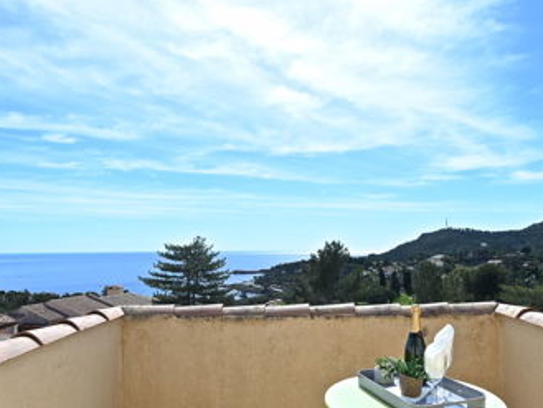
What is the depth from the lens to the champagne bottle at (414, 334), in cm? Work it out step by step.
Edge pixels: (418, 304), (412, 369)
Real size across the line of sight ≈ 31.9 cm
Apparent size = √((418 − 412)² + (369 − 304)²) = 65 px
Focal length ≈ 450 px
Distance from the camera = focal length × real size / apparent size = 450 × 31.9 / 65 = 220.8 cm
